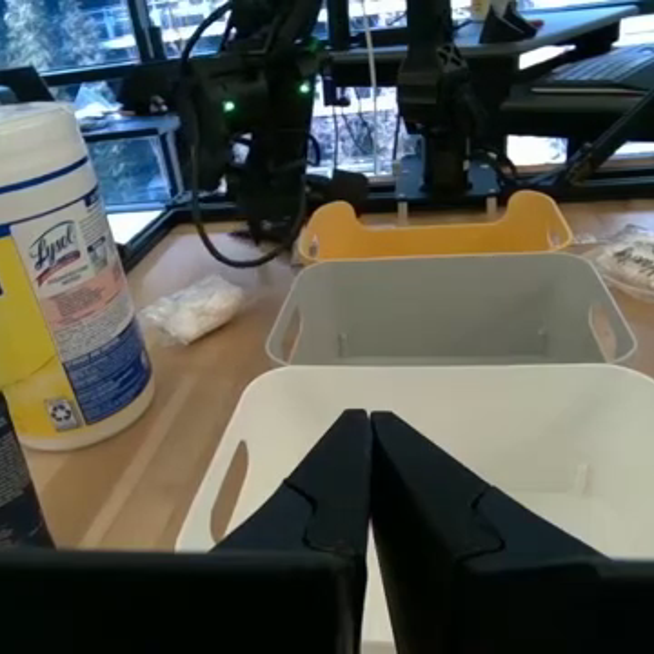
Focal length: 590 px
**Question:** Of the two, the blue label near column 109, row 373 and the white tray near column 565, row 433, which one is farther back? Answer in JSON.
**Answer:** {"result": "blue label"}

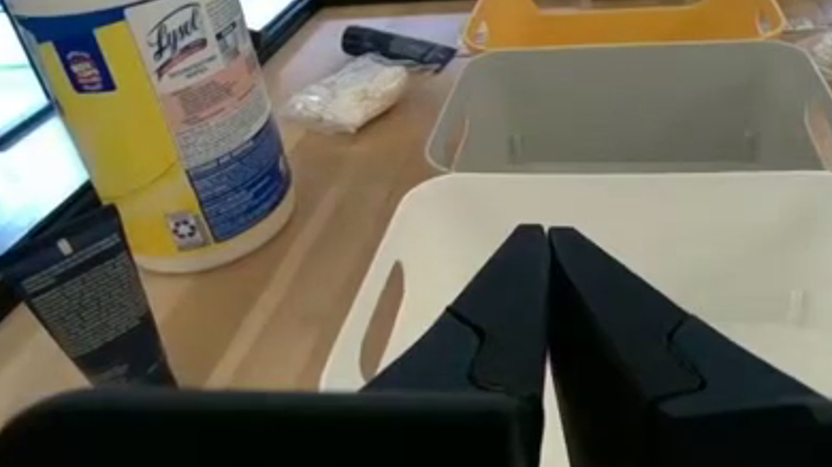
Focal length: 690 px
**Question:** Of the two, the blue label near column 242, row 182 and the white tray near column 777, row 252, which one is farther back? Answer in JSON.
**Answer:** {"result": "blue label"}

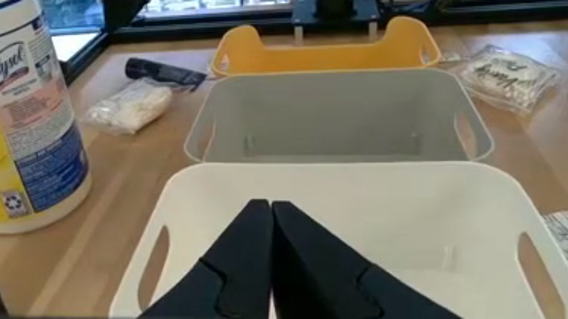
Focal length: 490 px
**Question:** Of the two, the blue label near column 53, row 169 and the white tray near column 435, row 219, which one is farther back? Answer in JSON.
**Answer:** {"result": "blue label"}

